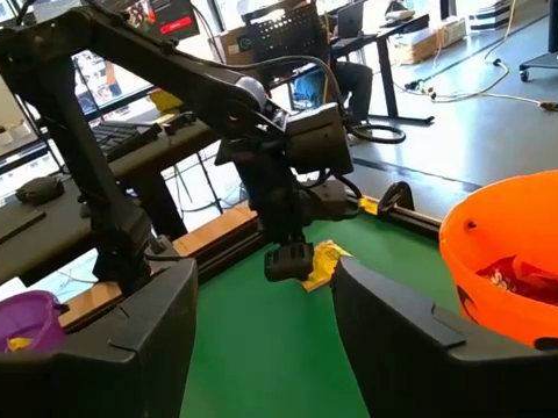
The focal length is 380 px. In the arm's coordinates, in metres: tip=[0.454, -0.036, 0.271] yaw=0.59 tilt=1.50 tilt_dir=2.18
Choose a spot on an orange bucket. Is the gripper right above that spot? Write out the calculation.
Orange bucket: pixel (527, 218)
Where the gripper would land: below the picture
Offset right in the picture ≈ 0.213 m
Offset up in the picture ≈ 0.214 m
Picture right, in the arm's axes = (cos(yaw), sin(yaw)) = (cos(0.59), sin(0.59)) = (0.831, 0.556)
Picture up, in the arm's axes = (-sin(yaw), cos(yaw)) = (-0.556, 0.831)
Move = offset right · picture right + offset up · picture up = 0.213 · (0.831, 0.556) + 0.214 · (-0.556, 0.831) = (0.058, 0.296) m
Goal = tip + move = (0.454, -0.036) + (0.058, 0.296) = (0.512, 0.260) m
Length of the move = √(0.058² + 0.296²) = 0.302 m
Lined up (within 0.02 m)? 0.302 ≥ 0.02, so no
